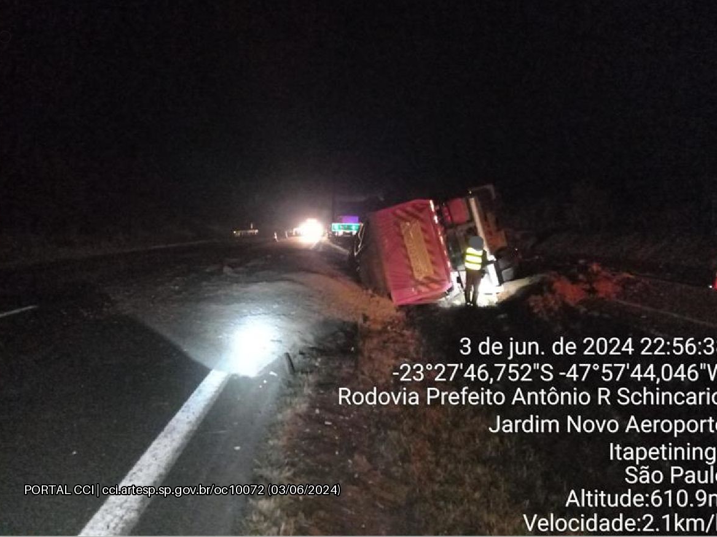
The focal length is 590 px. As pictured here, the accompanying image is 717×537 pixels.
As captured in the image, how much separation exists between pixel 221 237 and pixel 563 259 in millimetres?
28264

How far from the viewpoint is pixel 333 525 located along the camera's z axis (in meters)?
4.22

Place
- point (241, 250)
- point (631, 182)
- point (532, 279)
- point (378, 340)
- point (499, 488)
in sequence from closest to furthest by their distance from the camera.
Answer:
point (499, 488), point (378, 340), point (532, 279), point (241, 250), point (631, 182)

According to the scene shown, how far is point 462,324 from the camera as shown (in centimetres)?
1121

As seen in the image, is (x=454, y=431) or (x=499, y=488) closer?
(x=499, y=488)

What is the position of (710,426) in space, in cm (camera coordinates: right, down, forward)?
(403, 181, 676)

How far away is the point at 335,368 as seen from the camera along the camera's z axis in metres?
7.74

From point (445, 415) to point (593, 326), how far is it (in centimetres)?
563

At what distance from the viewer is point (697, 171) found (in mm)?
26654

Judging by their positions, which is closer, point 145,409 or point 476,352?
point 145,409

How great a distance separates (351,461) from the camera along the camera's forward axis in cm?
521

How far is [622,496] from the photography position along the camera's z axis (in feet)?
18.0

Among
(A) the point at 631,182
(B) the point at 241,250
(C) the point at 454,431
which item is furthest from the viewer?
(A) the point at 631,182

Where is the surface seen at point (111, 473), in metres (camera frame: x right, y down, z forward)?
(-1.85, 1.54, 4.45)

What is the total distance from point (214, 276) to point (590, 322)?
25.0 feet

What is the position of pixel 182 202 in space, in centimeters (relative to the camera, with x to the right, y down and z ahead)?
(-1633, -617, 5510)

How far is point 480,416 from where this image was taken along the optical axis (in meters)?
6.55

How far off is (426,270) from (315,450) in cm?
673

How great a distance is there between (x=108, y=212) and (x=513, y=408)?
112 feet

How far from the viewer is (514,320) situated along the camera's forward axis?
11.5 metres

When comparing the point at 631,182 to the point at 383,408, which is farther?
the point at 631,182

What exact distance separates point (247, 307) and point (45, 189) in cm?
2517

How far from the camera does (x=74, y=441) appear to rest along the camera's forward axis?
4.89 meters
